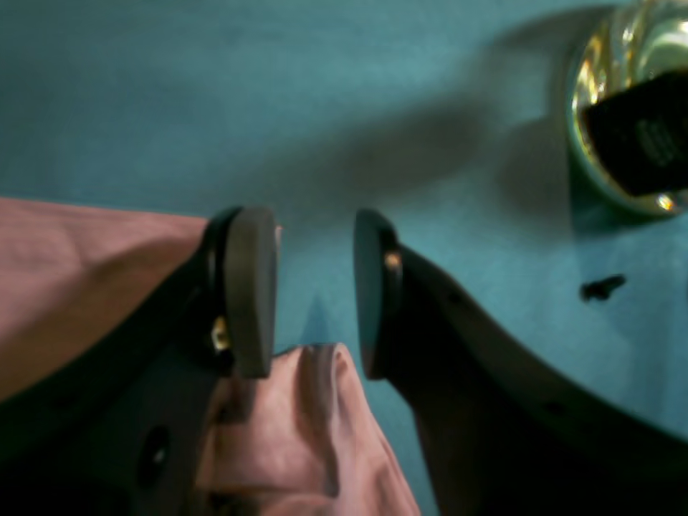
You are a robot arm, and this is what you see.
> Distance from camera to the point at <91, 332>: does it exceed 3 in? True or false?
True
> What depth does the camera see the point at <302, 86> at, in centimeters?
14.6
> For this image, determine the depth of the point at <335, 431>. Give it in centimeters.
14.6
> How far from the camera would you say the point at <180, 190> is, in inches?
5.3
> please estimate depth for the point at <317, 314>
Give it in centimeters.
14.6
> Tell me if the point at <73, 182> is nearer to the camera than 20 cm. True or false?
True
